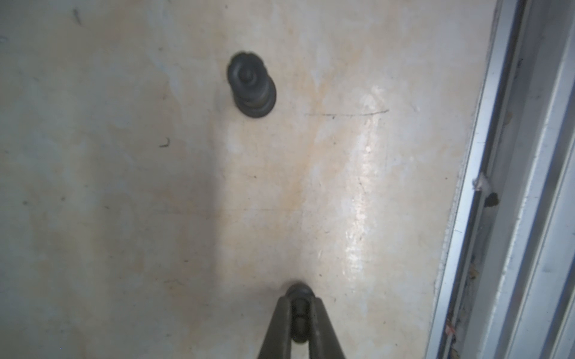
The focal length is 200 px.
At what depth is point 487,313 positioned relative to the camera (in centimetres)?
11.2

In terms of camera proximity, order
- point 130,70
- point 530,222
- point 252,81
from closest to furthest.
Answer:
point 252,81
point 130,70
point 530,222

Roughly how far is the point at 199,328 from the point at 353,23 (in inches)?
5.91

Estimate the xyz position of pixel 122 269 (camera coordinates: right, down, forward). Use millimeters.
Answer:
(-79, 36, 94)

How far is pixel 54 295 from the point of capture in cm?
9.4

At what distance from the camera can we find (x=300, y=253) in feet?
0.323

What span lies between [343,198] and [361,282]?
4.3cm

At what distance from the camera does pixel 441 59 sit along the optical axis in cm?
8.7

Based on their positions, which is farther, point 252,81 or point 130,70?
point 130,70

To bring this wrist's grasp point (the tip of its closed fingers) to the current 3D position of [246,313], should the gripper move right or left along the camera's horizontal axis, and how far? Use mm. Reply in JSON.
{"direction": "left", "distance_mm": 23}

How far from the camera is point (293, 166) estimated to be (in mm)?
91

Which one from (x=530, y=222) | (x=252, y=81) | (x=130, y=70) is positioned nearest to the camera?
(x=252, y=81)

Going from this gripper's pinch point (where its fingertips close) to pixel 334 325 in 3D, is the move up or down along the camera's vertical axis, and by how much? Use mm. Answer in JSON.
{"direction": "down", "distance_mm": 18}

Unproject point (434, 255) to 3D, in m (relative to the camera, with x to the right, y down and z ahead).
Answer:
(0.073, 0.033, 0.103)

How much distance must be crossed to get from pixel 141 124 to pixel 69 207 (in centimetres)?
4.8

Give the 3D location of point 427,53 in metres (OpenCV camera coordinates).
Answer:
(0.058, -0.054, 0.087)

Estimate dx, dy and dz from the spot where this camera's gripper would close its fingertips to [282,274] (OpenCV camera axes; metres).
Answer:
(-0.005, -0.010, 0.004)

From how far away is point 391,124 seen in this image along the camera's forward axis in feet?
0.298

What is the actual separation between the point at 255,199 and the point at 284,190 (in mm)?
14

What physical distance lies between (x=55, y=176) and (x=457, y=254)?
198 mm

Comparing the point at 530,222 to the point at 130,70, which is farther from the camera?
the point at 530,222

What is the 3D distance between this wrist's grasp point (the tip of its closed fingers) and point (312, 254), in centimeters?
2.2

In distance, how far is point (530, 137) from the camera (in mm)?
94

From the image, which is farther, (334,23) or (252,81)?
(334,23)

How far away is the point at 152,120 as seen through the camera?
84 millimetres

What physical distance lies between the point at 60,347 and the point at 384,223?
170 mm

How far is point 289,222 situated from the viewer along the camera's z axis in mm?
95
